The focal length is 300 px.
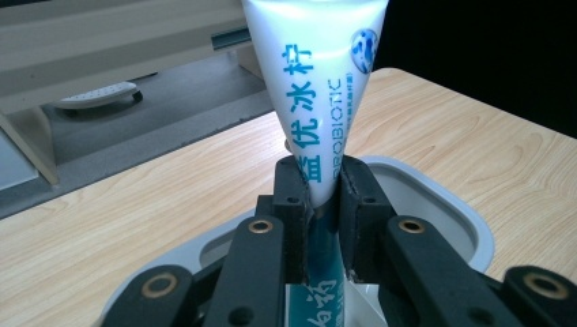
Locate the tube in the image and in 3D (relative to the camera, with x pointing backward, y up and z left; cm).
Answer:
[313, 87], at (-8.0, 2.1, -0.7)

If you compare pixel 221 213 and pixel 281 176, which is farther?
pixel 221 213

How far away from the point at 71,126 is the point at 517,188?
184.5 centimetres

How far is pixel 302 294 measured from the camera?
9.6cm

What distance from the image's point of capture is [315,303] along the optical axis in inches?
3.81

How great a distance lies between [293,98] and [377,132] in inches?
11.86

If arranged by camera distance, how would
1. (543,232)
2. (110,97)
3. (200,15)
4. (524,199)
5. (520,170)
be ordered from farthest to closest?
(110,97) > (200,15) > (520,170) > (524,199) > (543,232)

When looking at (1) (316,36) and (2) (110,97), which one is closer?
(1) (316,36)

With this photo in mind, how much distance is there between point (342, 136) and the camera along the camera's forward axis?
0.284 ft

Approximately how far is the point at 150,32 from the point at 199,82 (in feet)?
2.329

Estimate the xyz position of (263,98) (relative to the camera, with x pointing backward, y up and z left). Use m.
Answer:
(-1.649, 0.362, 0.142)

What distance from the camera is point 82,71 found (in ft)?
3.480

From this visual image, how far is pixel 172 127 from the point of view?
147.5 centimetres

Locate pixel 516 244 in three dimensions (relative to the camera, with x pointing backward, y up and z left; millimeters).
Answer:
(-241, -66, -187)

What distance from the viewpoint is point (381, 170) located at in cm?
16.1

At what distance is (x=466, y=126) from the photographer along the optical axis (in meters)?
0.366

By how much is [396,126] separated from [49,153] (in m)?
1.486

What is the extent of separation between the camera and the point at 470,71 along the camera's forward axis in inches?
45.71
